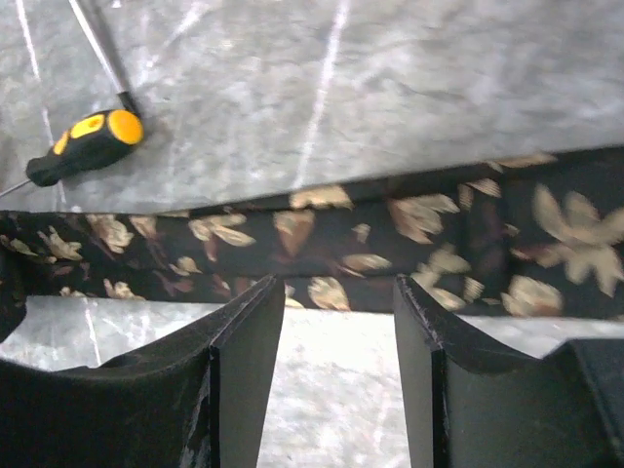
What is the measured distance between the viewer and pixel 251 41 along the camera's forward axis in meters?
0.202

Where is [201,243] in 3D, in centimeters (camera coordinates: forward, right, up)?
(22.3, -5.6, -0.5)

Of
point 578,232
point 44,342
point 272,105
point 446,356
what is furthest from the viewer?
point 44,342

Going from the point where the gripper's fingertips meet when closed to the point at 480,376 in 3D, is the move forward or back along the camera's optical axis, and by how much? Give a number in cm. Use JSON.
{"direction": "back", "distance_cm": 10.4}

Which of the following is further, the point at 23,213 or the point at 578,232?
the point at 23,213

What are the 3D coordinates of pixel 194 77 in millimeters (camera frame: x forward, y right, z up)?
(219, -59, 79)

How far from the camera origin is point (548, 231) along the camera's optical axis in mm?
156

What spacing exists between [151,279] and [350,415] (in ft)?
0.444

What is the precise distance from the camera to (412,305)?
10.6 cm

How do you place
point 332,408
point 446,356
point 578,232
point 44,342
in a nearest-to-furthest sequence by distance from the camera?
point 446,356, point 578,232, point 332,408, point 44,342

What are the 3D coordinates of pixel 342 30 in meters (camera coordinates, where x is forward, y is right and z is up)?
(0.183, 0.014, 0.089)

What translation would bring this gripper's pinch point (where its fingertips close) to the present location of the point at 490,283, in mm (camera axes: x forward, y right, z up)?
(14, 62, -2)

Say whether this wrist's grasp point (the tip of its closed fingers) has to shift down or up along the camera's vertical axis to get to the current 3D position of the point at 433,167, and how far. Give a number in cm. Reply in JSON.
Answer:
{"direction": "up", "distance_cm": 4.7}

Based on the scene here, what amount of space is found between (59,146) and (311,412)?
196 millimetres

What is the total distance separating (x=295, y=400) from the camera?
235mm

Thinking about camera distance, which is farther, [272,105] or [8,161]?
[8,161]

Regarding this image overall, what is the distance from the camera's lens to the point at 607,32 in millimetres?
142

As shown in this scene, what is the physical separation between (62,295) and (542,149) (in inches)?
11.55

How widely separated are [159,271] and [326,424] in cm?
12.6

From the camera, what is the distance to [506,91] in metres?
0.160

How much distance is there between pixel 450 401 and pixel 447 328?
34 mm

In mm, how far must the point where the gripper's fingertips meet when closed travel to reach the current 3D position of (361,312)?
54

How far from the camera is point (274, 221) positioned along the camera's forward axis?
0.672 ft

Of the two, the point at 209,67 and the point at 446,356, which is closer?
the point at 446,356

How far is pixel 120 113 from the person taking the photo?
0.221m

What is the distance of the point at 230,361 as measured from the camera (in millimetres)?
87
